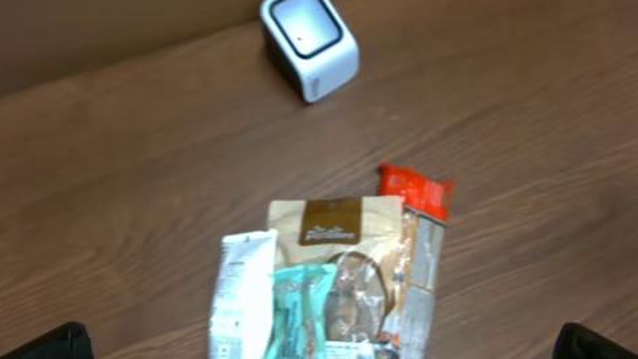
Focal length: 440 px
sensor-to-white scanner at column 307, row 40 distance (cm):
55
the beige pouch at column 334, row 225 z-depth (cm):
50
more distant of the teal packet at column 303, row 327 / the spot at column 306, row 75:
spot at column 306, row 75
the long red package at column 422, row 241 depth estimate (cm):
49
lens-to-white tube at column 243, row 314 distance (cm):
45
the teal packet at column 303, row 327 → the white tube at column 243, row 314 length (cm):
7
